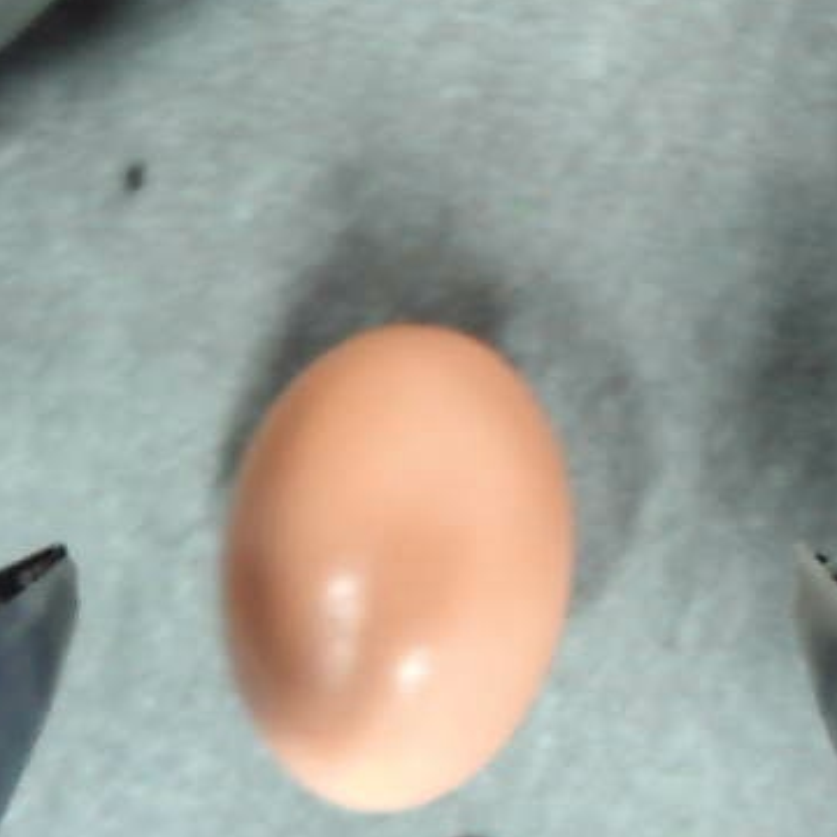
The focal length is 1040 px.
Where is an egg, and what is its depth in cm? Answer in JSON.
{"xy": [401, 514], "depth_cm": 11.6}
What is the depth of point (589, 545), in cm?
15.0
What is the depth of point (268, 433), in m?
0.127
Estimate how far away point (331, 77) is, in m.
0.152
